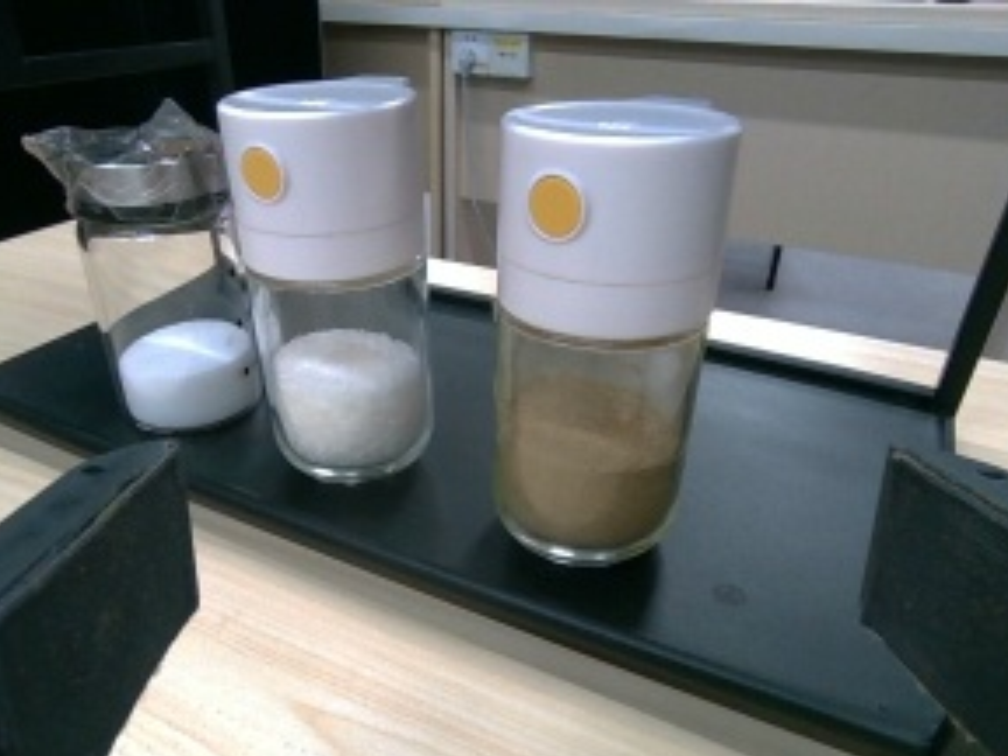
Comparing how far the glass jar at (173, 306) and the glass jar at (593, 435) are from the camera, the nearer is the glass jar at (593, 435).
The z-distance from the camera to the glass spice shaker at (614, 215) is 17.5 cm.
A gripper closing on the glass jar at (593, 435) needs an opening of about 5.4 cm.
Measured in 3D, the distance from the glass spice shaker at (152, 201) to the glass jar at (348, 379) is 9.3 cm.
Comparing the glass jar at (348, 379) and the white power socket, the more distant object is the white power socket.
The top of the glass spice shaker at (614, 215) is 14.2 cm above the table.
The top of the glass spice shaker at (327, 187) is 14.0 cm above the table.
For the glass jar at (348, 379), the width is 5.2 cm.
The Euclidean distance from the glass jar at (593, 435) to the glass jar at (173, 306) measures 16.5 cm.
